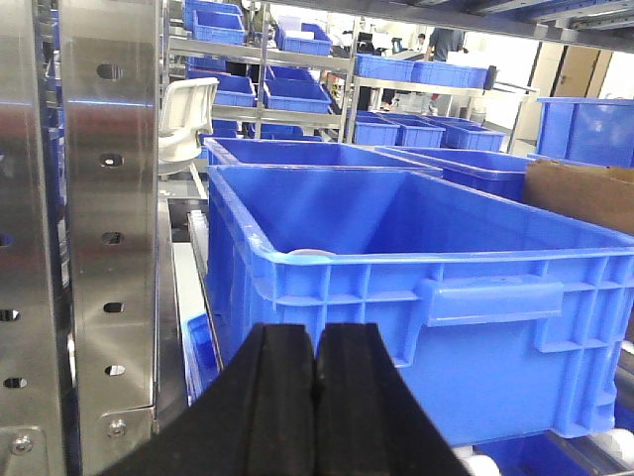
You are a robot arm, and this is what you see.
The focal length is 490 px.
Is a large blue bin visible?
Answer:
yep
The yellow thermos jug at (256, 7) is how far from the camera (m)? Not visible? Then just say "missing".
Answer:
missing
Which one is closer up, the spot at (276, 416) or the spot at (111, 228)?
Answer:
The spot at (276, 416), I think.
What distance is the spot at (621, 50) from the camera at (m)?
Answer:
1.211 m or so.
